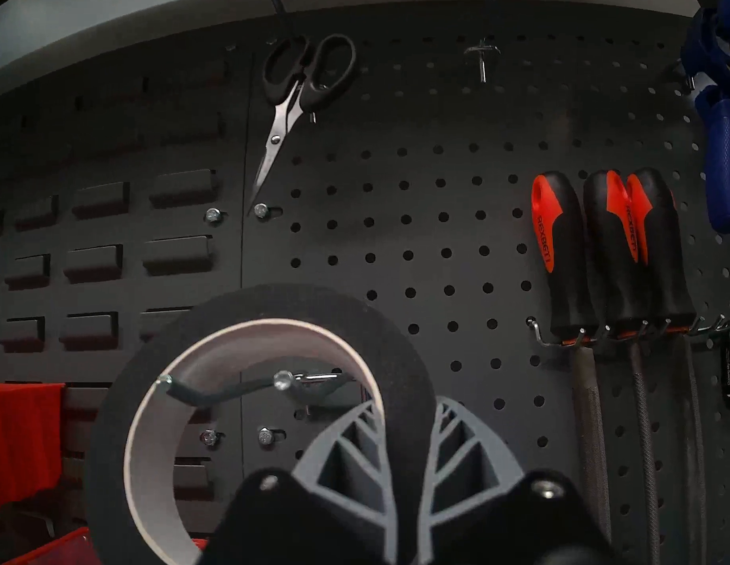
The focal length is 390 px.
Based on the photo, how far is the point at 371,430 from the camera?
0.099 metres

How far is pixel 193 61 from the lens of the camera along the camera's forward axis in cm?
31.2

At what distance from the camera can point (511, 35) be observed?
0.284 m

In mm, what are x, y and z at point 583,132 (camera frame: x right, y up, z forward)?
(158, 112, 260)

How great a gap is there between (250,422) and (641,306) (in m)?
0.252

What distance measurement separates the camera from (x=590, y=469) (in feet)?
0.625

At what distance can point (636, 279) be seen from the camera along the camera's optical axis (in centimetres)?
20.5

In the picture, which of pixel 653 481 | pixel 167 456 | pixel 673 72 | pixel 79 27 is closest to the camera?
pixel 167 456

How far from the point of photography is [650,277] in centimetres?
20.7

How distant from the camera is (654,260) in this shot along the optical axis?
0.678 feet

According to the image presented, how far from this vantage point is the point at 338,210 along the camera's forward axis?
26.8cm

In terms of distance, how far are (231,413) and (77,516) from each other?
151 mm

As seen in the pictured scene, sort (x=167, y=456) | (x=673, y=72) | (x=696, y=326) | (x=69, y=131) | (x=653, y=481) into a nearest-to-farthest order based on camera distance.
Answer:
(x=167, y=456)
(x=653, y=481)
(x=696, y=326)
(x=673, y=72)
(x=69, y=131)

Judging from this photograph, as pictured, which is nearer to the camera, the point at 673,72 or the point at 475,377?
the point at 475,377

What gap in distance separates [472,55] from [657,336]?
9.33 inches

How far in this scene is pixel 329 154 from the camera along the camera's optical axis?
0.278 meters

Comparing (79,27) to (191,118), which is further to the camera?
(79,27)

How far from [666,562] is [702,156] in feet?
0.946

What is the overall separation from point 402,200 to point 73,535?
1.028 feet

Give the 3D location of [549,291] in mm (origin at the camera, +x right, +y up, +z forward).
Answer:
(120, -5, 239)

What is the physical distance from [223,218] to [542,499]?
26.7cm

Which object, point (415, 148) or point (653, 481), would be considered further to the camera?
point (415, 148)

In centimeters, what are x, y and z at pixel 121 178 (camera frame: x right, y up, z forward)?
(-19.0, 8.1, 29.5)
